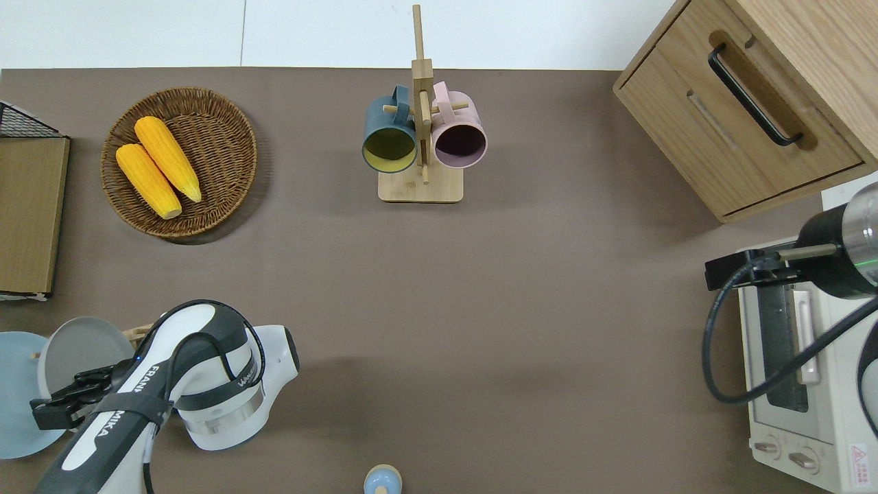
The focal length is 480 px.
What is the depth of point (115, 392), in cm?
45.6
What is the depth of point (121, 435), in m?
0.413
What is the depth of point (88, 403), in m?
0.604
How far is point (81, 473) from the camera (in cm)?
38.3
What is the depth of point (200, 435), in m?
0.547
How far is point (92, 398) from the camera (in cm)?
60.9
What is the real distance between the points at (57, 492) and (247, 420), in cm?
20.0
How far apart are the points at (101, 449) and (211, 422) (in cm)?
14.4
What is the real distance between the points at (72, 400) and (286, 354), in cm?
27.8
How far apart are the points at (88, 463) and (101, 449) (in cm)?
1.3
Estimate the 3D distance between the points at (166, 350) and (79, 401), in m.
0.229
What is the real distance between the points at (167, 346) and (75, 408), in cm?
24.3
